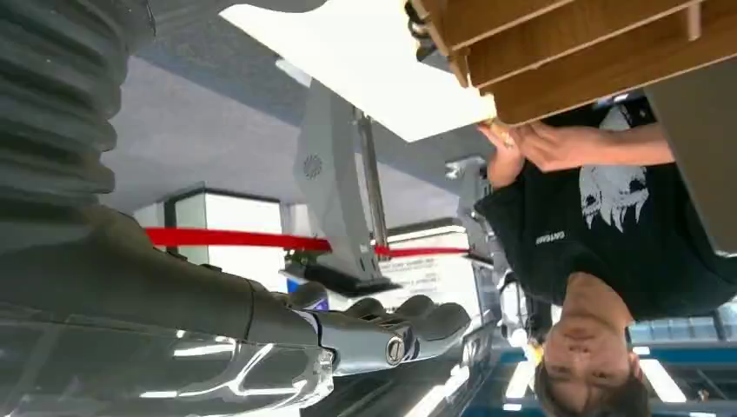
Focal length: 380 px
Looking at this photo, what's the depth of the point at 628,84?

Around 19.9 cm

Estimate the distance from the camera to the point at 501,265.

Around 198.9 cm

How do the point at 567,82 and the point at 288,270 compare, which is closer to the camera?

The point at 567,82

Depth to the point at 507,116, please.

Around 24.7 cm

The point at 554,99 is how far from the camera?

Around 22.7 cm

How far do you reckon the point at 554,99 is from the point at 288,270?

Around 121.7 cm

